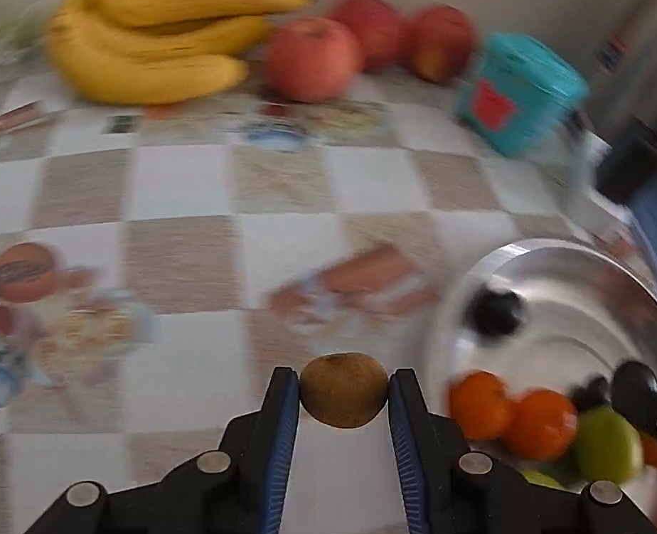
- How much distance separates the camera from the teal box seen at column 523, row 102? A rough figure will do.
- 31 centimeters
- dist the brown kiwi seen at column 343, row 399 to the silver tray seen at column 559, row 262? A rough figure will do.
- 22 centimeters
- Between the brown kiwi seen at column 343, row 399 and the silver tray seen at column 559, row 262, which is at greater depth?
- The silver tray
